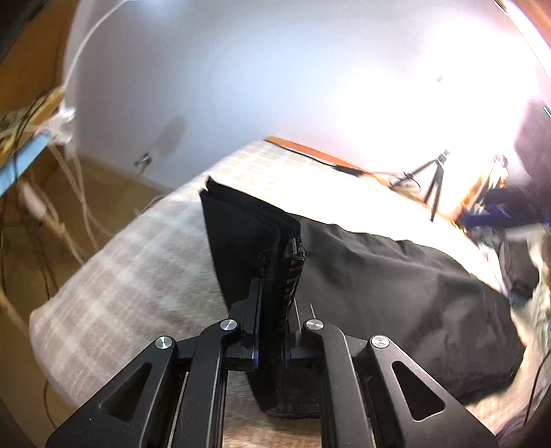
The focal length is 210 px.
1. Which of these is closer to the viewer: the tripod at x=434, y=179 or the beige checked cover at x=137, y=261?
the beige checked cover
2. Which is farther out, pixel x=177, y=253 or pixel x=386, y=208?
pixel x=386, y=208
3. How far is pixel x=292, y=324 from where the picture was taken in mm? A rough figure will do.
83 mm
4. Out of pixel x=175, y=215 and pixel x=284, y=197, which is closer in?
pixel x=175, y=215
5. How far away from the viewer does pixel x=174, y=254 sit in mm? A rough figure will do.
179 mm
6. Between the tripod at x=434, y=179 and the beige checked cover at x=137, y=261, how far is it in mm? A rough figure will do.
630 mm
